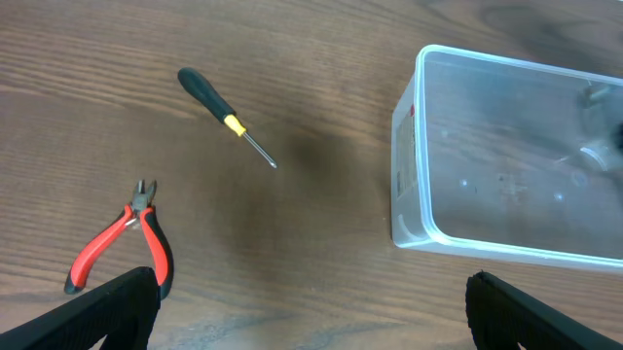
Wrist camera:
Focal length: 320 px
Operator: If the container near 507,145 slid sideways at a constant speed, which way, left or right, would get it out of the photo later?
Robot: left
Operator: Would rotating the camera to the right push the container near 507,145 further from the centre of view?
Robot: no
